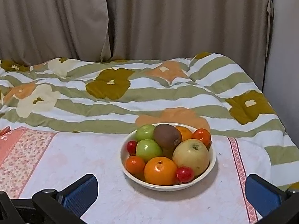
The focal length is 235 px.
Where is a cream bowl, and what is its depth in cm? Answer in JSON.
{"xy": [199, 177], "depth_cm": 41.1}
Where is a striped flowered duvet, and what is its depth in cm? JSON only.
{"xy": [116, 97], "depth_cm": 108.1}
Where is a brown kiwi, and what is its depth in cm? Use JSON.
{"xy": [167, 135], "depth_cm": 45.4}
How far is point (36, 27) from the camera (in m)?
1.373
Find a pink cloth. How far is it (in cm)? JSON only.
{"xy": [91, 167], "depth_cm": 47.9}
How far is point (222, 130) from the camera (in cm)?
86.4
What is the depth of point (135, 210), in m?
0.391
